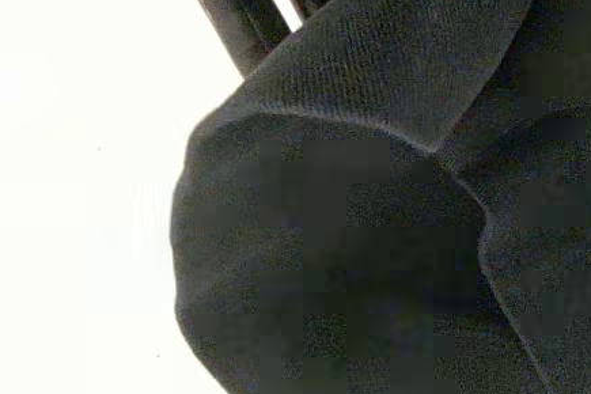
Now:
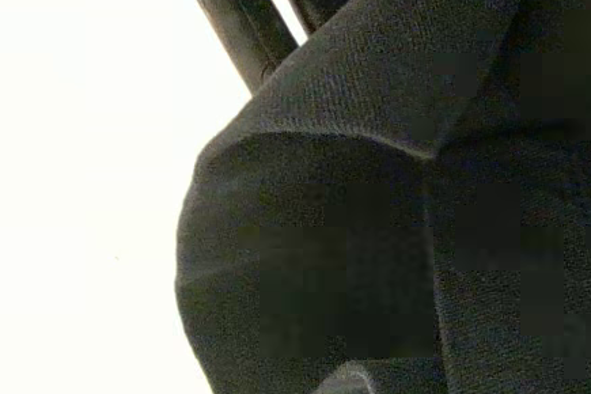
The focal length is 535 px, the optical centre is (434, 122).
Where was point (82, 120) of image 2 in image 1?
out of view
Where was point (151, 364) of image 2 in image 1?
[8, 280]
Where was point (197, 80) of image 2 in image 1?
out of view
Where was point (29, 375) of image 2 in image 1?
out of view
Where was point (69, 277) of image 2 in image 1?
out of view
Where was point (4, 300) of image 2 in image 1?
out of view
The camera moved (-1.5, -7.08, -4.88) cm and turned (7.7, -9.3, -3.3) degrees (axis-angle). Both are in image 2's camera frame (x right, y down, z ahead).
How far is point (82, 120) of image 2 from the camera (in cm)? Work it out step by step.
In image 1: out of view, so can't triangulate
Depth by eye ≈ 60.9 cm
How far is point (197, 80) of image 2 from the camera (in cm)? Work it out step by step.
In image 1: out of view, so can't triangulate
Depth by eye ≈ 66.9 cm
